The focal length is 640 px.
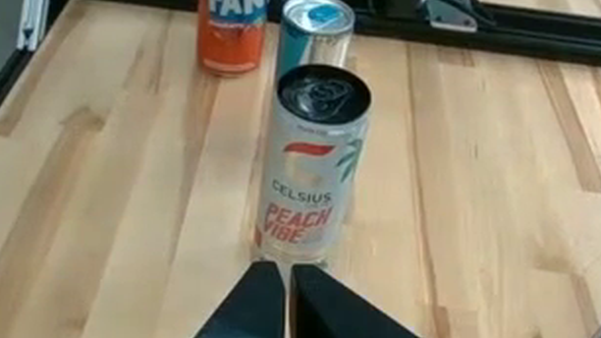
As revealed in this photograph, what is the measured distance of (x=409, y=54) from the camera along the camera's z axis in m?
0.699

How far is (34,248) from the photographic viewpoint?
1.459ft

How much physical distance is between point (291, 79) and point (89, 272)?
0.656ft

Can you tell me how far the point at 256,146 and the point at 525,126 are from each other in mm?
263

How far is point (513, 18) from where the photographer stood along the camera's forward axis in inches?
29.56

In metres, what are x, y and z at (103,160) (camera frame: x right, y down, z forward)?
(-0.166, -0.007, 0.521)

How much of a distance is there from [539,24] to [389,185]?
13.17 inches

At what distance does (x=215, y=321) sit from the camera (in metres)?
0.080

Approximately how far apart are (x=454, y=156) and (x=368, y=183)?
3.67 inches

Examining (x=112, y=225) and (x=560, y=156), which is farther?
(x=560, y=156)

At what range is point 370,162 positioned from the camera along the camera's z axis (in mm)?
565

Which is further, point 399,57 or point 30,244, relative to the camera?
point 399,57

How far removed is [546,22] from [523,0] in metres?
0.061

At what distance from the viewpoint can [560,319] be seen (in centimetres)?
46.9

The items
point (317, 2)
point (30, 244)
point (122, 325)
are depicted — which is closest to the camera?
point (122, 325)

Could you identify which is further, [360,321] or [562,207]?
[562,207]

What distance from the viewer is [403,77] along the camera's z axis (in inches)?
26.23

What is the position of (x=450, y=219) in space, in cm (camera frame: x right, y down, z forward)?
(11.9, 4.1, 52.8)

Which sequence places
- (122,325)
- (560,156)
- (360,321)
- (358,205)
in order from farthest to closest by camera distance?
(560,156), (358,205), (122,325), (360,321)

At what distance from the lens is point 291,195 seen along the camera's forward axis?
1.268 ft

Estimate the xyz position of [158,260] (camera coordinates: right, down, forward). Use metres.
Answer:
(-0.104, 0.066, 0.455)

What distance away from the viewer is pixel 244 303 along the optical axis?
0.087 metres

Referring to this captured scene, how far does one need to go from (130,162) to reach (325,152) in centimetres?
22.5
